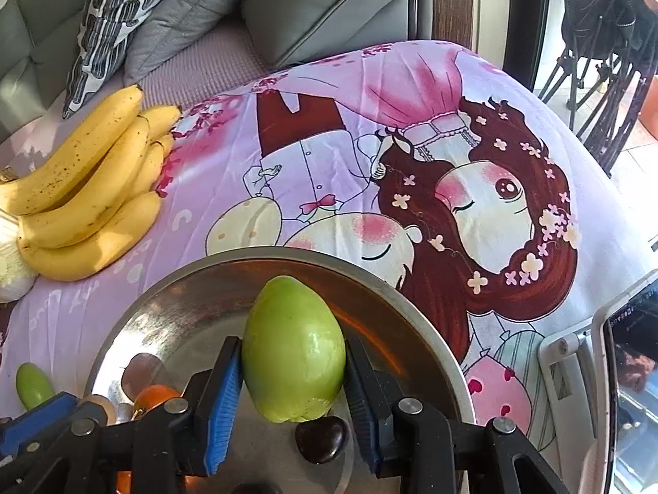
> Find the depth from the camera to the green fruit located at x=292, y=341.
10.0 centimeters
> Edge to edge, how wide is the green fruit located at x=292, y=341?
3.5 centimeters
